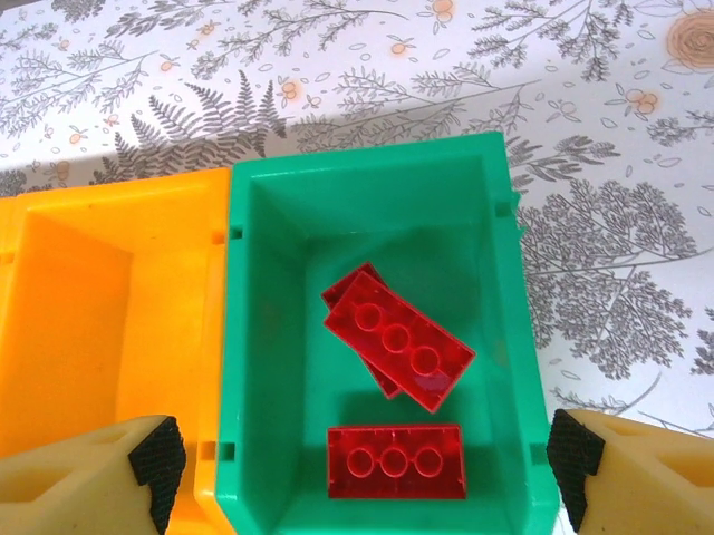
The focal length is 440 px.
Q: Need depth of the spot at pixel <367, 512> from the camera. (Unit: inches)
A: Estimated at 7.5 in.
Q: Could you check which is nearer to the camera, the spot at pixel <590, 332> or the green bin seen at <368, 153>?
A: Going with the green bin seen at <368, 153>.
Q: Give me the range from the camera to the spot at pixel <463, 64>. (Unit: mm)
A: The camera is 278 mm from the spot at pixel <463, 64>.
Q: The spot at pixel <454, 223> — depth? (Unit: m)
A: Close to 0.247 m.
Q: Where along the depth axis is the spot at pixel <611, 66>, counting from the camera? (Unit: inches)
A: Close to 10.1 in.
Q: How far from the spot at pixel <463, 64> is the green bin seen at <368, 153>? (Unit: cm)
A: roughly 13.8 cm
